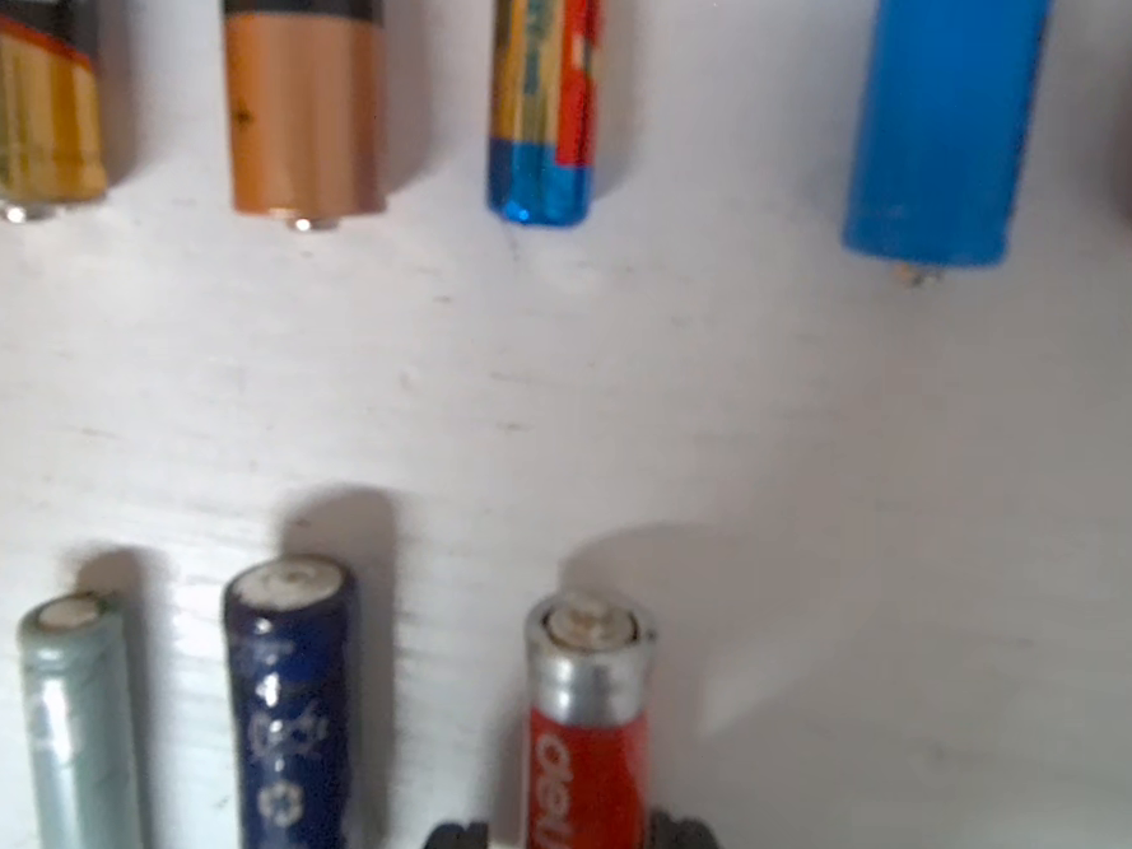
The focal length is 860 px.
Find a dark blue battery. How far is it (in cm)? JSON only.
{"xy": [296, 598], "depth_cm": 8.5}
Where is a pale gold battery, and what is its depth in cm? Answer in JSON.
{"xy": [304, 63], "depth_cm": 7.1}
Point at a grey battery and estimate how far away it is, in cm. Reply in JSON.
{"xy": [75, 652], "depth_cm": 9.0}
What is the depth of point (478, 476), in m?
0.09
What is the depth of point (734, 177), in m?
0.08
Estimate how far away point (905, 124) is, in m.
0.07
